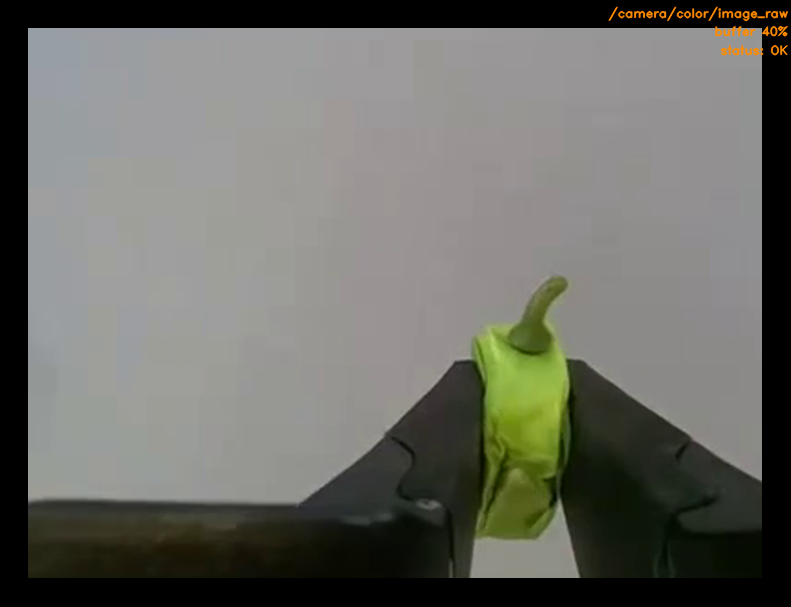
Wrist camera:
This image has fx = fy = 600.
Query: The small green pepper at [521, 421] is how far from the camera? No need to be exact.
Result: 88 millimetres from the camera.
